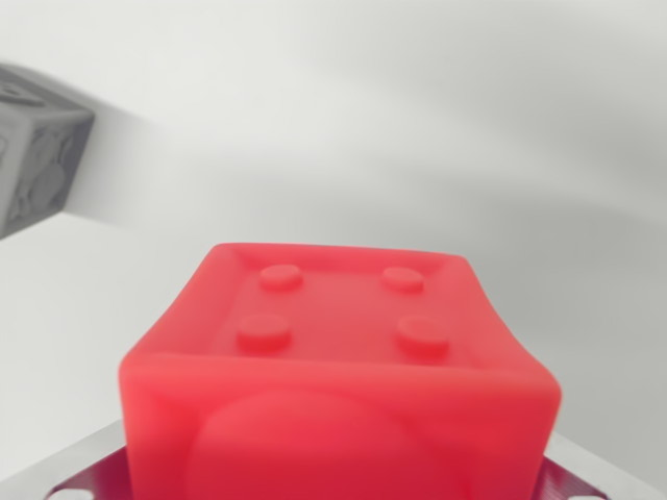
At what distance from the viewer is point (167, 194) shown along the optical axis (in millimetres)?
262

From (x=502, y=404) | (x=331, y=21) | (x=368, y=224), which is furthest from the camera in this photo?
(x=368, y=224)

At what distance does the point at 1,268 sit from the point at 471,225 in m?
0.241

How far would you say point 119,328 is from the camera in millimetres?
282

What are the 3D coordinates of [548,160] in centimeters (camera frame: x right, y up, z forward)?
(10.1, 4.4, 25.9)

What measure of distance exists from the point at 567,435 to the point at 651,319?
0.261ft

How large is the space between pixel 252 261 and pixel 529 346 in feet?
0.738

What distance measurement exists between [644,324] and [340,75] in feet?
0.671

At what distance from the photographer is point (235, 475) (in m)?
0.073

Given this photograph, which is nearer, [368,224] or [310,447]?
[310,447]

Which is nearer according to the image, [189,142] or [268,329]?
[268,329]

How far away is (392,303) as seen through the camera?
3.46 inches

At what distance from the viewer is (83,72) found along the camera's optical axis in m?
0.247

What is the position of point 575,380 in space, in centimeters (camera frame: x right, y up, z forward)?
(12.8, -7.1, 29.1)

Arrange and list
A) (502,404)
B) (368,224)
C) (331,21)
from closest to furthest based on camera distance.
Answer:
(502,404), (331,21), (368,224)

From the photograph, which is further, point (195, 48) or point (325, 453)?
point (195, 48)

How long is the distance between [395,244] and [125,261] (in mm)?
139

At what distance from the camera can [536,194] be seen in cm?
26.3

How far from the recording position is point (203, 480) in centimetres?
7.4

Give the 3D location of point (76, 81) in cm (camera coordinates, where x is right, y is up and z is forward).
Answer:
(-12.4, 7.9, 24.8)

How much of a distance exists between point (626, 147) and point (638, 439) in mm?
165

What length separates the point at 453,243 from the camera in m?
0.270

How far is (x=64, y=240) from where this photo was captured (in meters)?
0.268
